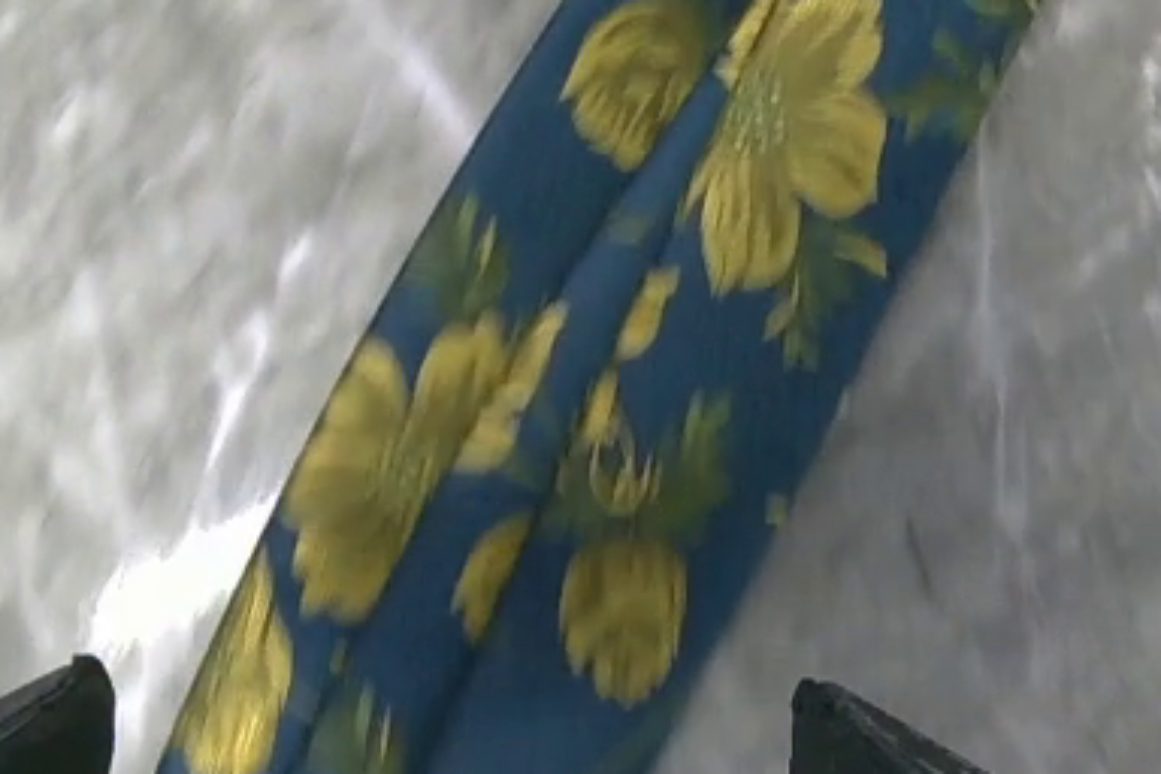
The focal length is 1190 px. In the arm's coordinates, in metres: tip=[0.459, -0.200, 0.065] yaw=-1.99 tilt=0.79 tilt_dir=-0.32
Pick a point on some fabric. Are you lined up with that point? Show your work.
Fabric: pixel (582, 409)
Going straight down, the gripper lands at: (483, 650)
Error right in the image: about 0.015 m
Error up in the image: about 0.038 m
Image right, in the arm's axes = (cos(yaw), sin(yaw)) = (cos(-1.99), sin(-1.99)) = (-0.407, -0.913)
Image up, in the arm's axes = (-sin(yaw), cos(yaw)) = (0.913, -0.407)
Move = error right * image right + error up * image up = 0.015 * (-0.407, -0.913) + 0.038 * (0.913, -0.407) = (0.029, -0.029) m
New position = tip + move = (0.459, -0.200) + (0.029, -0.029) = (0.488, -0.229) m
Distance to move = sqrt(0.029^2 + (-0.029)^2) = 0.041 m
Lined up (within 0.02 m)? 0.041 >= 0.02, so no
